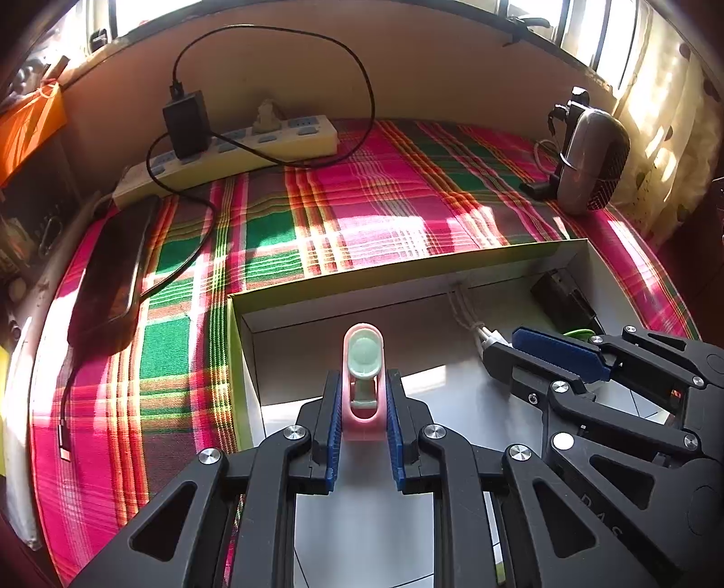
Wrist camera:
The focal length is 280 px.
Operator: What's the range from the camera to pixel x=350, y=490? (Unit: m)
Robot: ~0.103 m
Operator: What's the range from the camera to pixel x=401, y=314? (Unit: m)
Robot: ~0.152 m
Operator: What's the range from the camera to pixel x=360, y=310? (Unit: m)
Robot: ~0.150 m
Operator: What's the range from the camera to pixel x=577, y=418? (Unit: m)
Robot: ~0.070 m
Operator: What's the range from the camera to pixel x=422, y=231? (Unit: m)
Robot: ~0.194 m
Operator: What's the range from the camera to pixel x=521, y=114? (Unit: m)
Robot: ~0.357 m
Operator: Please report the distance between the lens and pixel x=460, y=214. (Unit: m)
Robot: ~0.213 m
